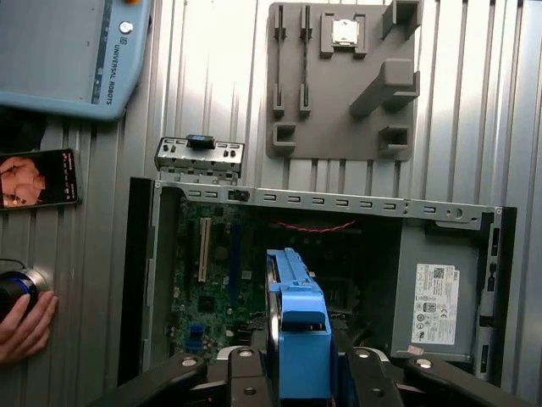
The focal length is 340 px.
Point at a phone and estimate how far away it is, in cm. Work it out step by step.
Location: (40, 178)
Opposite edges: (36, 152), (41, 205)
Apparent size = √((41 − 36)² + (205 − 152)²) = 53 px
Actual size ≈ 7.4 cm
Depth = focal length × actual size / apparent size = 340 × 7.4 / 53 = 47.5 cm
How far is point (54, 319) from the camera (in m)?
0.480
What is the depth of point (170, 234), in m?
0.421
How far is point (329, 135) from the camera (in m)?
0.472
